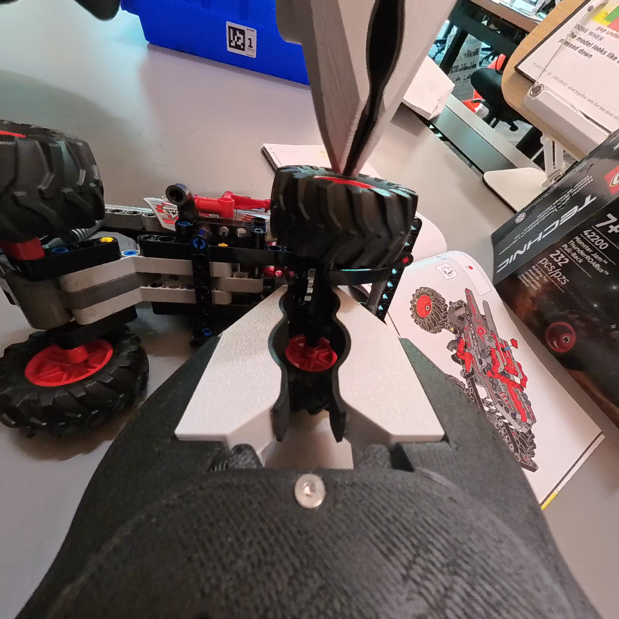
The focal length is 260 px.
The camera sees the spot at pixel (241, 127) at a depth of 308 mm.
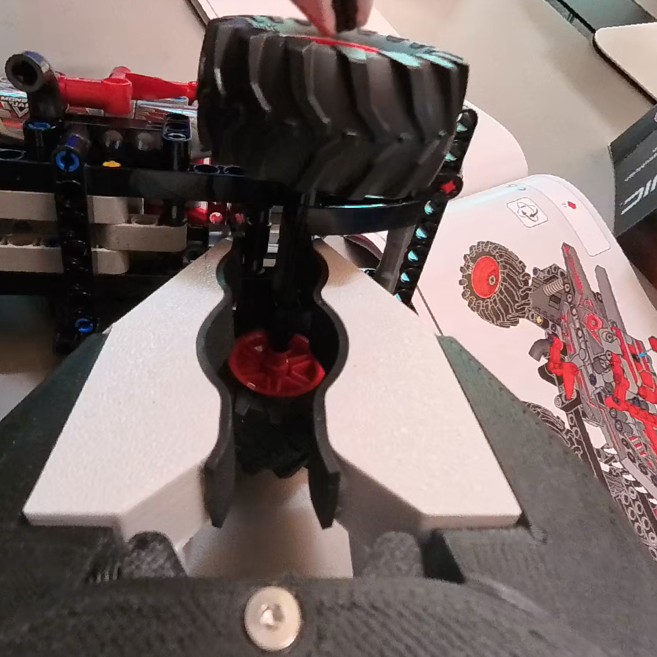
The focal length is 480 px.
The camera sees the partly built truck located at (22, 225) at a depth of 124 mm.
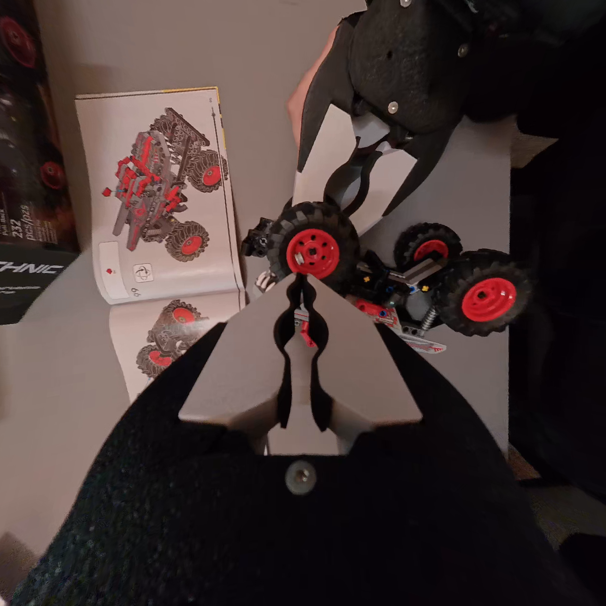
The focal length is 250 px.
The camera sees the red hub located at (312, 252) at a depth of 149 mm.
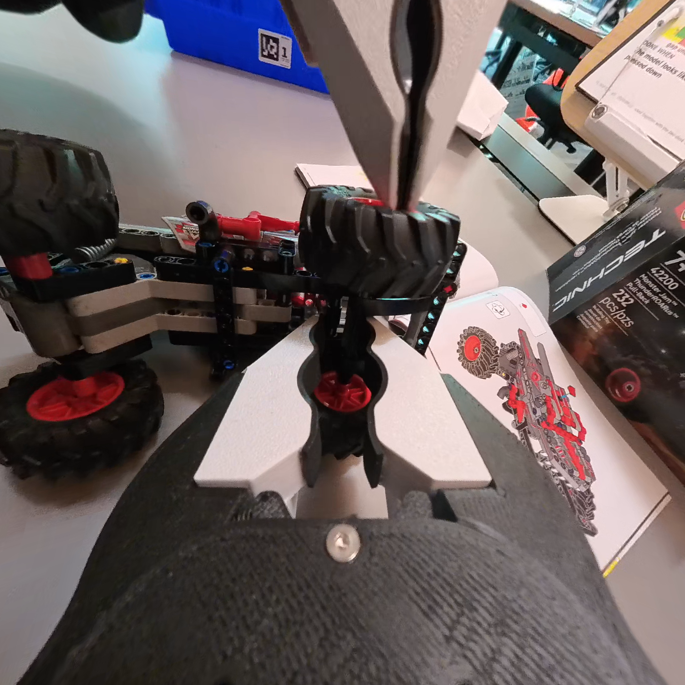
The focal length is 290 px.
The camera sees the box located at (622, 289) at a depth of 207 mm.
